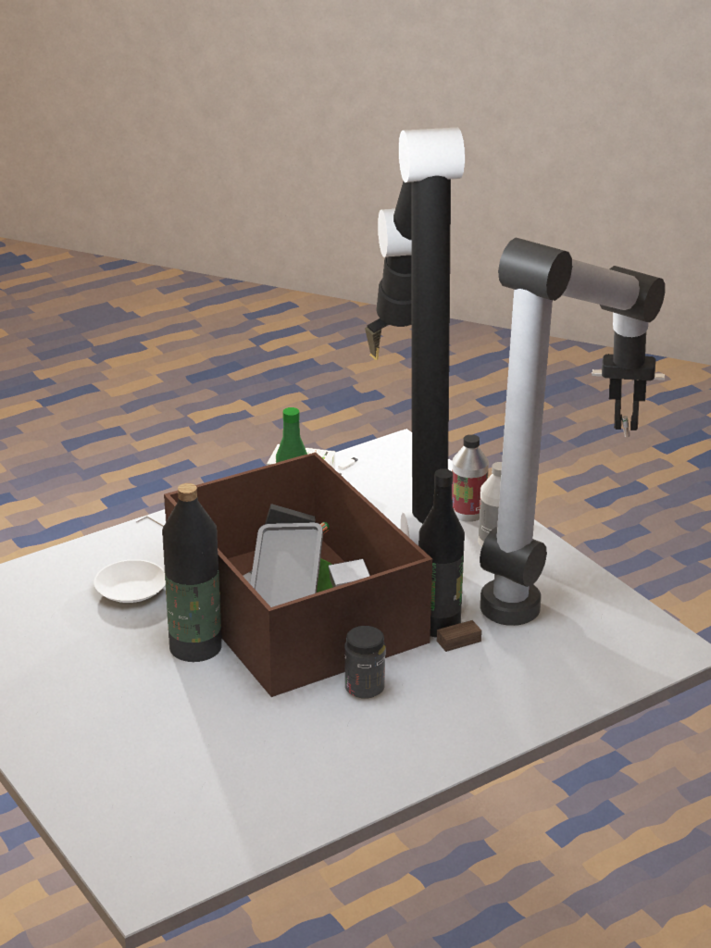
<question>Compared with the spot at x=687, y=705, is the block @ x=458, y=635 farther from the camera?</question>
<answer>no</answer>
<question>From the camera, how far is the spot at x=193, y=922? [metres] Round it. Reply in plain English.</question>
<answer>Maybe 3.5 m.</answer>
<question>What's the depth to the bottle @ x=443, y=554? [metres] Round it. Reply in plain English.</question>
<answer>2.8 m from the camera.</answer>
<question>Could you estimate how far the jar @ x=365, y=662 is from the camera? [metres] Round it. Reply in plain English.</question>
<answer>I'd say 2.7 m.</answer>
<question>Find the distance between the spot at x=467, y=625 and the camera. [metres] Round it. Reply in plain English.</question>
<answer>The depth is 2.9 m.</answer>
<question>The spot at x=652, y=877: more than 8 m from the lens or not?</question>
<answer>no</answer>
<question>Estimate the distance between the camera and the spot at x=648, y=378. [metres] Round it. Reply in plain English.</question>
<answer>Roughly 3.0 m from the viewpoint.</answer>
